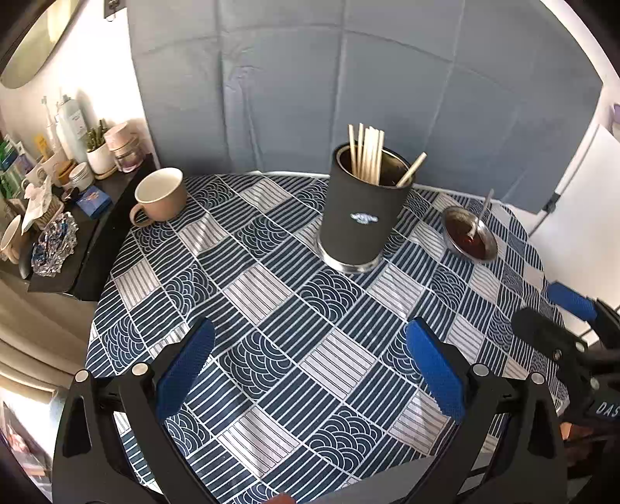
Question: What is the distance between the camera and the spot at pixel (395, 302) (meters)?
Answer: 0.347 m.

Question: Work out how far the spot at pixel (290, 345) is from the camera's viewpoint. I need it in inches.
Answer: 11.7 in.

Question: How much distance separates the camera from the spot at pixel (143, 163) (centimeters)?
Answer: 40.5 cm.

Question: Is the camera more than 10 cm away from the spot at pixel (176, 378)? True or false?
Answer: False.

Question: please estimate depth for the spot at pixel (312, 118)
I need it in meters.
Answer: 0.394 m.

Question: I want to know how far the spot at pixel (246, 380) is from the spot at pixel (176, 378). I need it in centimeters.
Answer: 22.7 cm.

